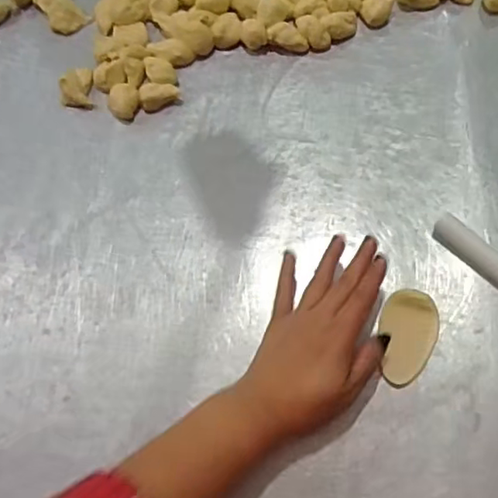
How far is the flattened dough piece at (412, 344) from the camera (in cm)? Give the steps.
Edges: (403, 288), (403, 387)
True size ≈ 8.2 cm
Apparent size = 387 − 288 = 99 px
Focal length ≈ 600 px
Distance from the camera = focal length × true size ÷ apparent size = 600 × 8.2 ÷ 99 = 49.7 cm
